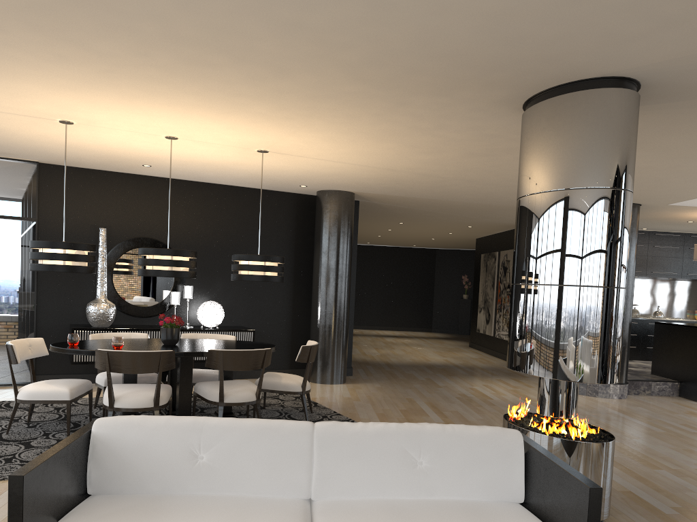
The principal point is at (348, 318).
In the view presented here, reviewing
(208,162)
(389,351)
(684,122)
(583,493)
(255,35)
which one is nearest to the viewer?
(583,493)

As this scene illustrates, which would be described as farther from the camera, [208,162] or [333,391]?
[333,391]

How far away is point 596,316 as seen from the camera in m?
3.64

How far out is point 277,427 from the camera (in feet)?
8.75

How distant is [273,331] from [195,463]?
6223 millimetres

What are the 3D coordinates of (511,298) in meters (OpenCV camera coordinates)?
(1.15, -0.14, 4.24)

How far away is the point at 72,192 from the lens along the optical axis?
749 cm

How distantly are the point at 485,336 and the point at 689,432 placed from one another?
295 inches

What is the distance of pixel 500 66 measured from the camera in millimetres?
3501

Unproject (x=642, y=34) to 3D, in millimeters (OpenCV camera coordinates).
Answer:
(1457, -1411, 2980)

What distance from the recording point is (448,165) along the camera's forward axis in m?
6.35

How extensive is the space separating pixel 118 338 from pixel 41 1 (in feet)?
9.57

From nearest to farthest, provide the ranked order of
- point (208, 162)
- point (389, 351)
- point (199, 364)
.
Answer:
point (208, 162)
point (199, 364)
point (389, 351)

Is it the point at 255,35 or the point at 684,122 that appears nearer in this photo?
the point at 255,35

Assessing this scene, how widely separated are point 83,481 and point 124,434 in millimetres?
251

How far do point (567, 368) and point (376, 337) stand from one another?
13.0m

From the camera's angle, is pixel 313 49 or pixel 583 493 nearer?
pixel 583 493

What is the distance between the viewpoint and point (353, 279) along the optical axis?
9332 mm

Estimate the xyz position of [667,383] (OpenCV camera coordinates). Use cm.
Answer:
(472, 97, 889)

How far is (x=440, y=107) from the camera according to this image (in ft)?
14.3

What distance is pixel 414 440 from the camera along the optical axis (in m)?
2.70

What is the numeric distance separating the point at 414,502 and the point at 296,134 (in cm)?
374

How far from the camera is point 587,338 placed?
12.0ft
